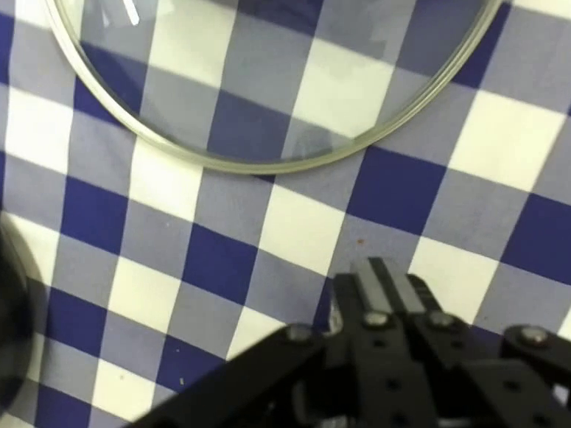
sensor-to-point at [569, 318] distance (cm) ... 30.4
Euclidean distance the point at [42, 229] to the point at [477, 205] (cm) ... 27.8
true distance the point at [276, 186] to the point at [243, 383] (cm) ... 22.4
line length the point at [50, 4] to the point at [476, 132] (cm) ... 24.7
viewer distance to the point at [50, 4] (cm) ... 31.1
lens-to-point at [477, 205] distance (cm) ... 29.8
